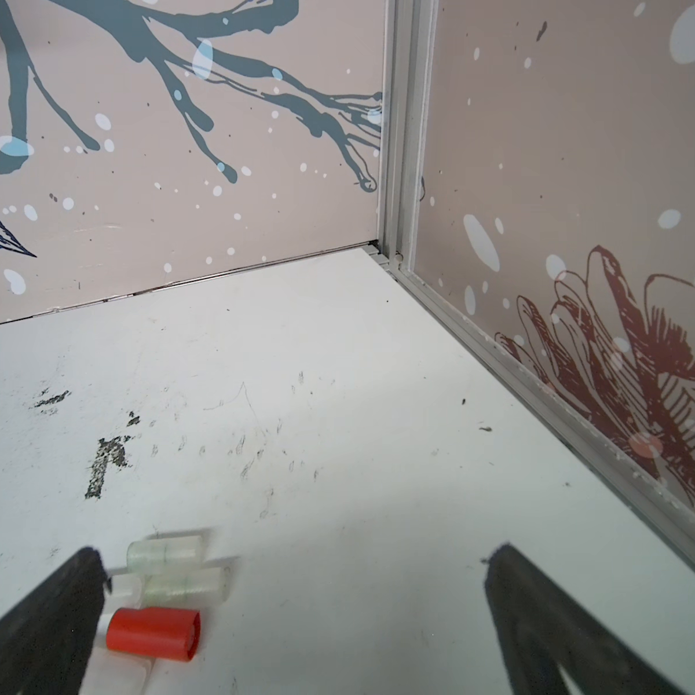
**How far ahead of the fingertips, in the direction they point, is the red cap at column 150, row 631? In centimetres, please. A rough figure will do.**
4 cm along the approach axis.

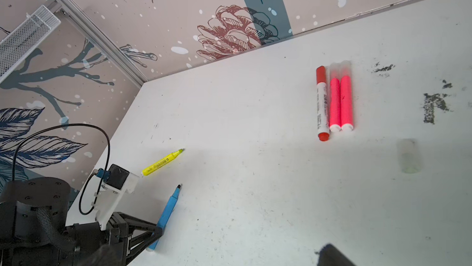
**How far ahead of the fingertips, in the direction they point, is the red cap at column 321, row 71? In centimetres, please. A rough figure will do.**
33 cm along the approach axis.

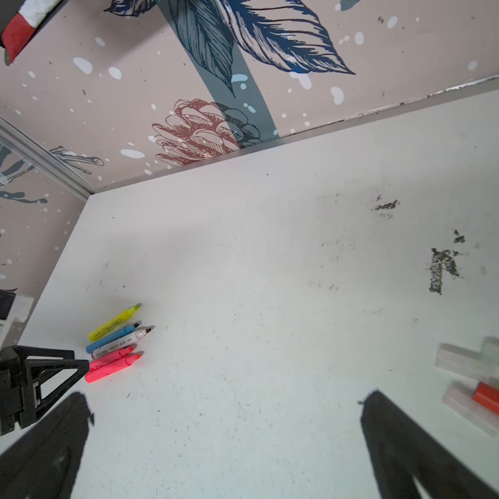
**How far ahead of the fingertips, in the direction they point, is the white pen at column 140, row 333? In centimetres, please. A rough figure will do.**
29 cm along the approach axis.

